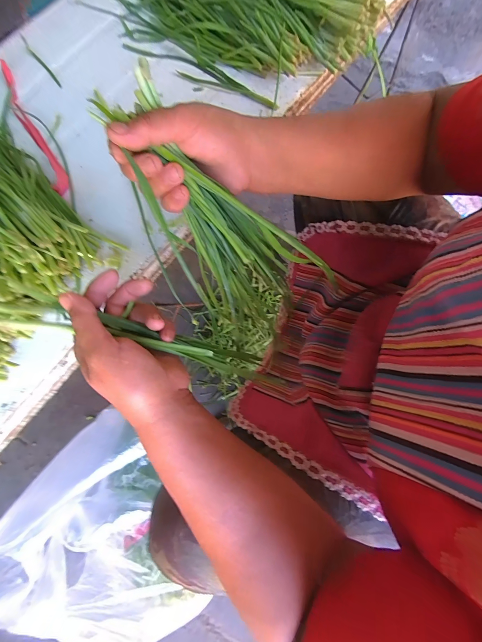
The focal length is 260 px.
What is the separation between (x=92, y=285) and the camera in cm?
21.9

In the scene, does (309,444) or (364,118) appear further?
(309,444)

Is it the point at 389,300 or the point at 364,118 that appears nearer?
the point at 364,118

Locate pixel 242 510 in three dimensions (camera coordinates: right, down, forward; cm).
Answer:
(0.2, 14.2, 19.9)

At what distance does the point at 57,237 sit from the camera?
288mm

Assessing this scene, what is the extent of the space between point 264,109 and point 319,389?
0.40 metres

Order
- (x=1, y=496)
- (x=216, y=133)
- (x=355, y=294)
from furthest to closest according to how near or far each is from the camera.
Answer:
(x=1, y=496)
(x=355, y=294)
(x=216, y=133)

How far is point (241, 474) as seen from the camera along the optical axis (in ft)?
0.69

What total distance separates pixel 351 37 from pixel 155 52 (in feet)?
0.94

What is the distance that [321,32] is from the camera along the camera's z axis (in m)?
0.33

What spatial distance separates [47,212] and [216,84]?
29.7 cm

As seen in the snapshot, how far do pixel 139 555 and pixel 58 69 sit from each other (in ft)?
2.94

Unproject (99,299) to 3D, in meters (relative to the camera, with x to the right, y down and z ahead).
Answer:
(-0.122, -0.020, 0.223)

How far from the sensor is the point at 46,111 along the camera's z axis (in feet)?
1.19

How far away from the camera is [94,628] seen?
465 mm

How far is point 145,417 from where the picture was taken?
0.641 feet

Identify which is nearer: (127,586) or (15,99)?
(15,99)

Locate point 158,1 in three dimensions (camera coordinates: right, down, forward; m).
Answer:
(-0.131, -0.508, 0.391)

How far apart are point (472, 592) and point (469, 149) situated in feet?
0.94

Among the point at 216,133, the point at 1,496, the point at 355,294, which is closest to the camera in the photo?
the point at 216,133

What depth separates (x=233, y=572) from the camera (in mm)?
194

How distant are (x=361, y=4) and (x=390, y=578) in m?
0.57

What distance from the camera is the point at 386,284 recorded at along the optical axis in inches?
13.69
